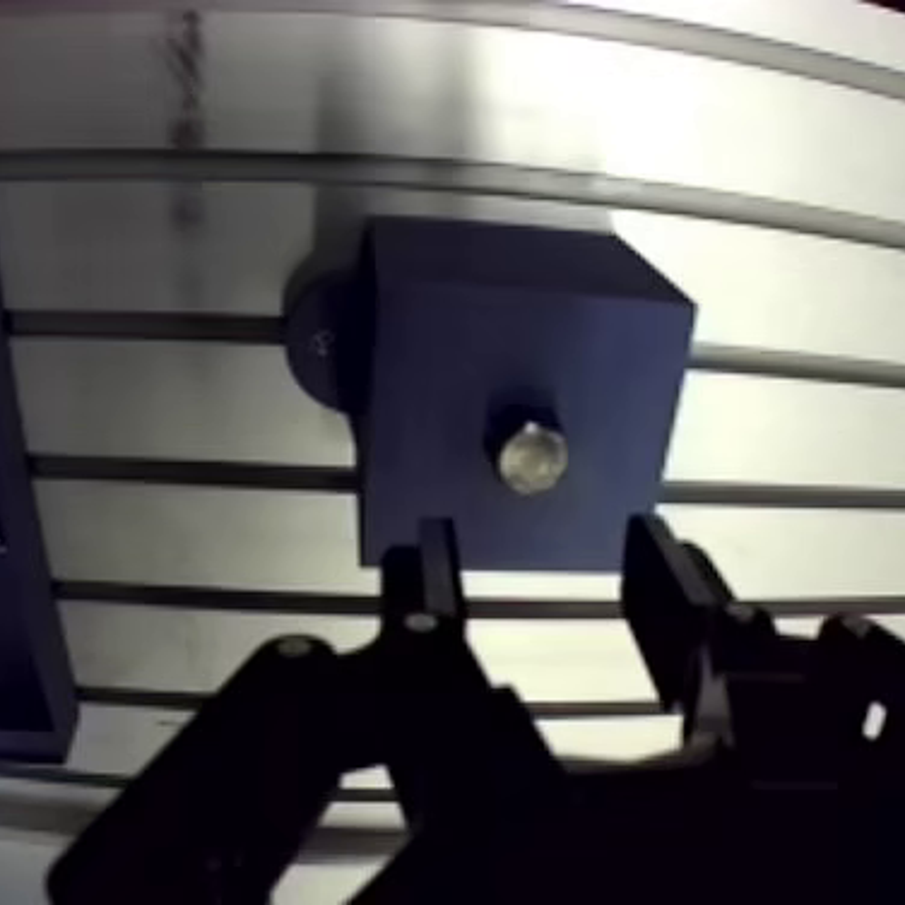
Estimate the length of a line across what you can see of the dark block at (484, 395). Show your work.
True size ≈ 7.2 cm
Edge pixels: (371, 391), (674, 404)
Size in the image = √((674 - 371)² + (404 - 391)²) = 303 px
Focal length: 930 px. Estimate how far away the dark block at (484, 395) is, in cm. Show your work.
Distance = focal length × true size / size in the image = 930 × 7.2 / 303 = 22.1 cm
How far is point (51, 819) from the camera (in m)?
0.369
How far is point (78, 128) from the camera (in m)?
0.243
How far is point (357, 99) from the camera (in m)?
0.244
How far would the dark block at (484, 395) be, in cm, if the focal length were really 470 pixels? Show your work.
Distance = focal length × true size / size in the image = 470 × 7.2 / 303 = 11.2 cm
